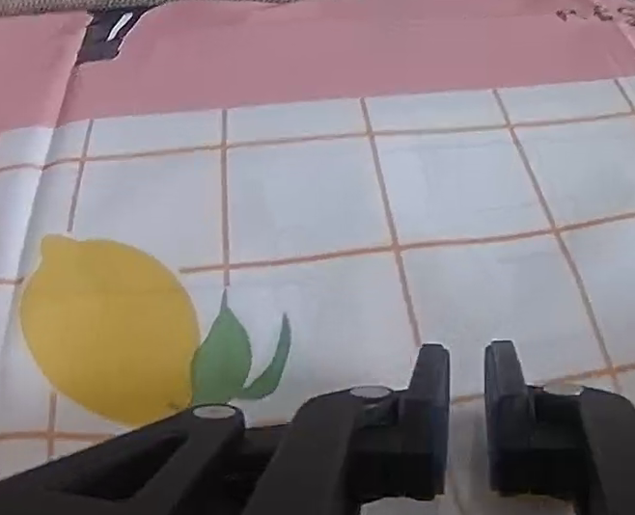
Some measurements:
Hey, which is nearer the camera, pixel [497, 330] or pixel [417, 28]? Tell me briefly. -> Pixel [497, 330] is closer.
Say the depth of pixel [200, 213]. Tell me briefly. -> It's roughly 22.3 cm from the lens.
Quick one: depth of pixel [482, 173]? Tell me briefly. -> Approximately 23.1 cm.
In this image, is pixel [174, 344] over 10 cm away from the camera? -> yes
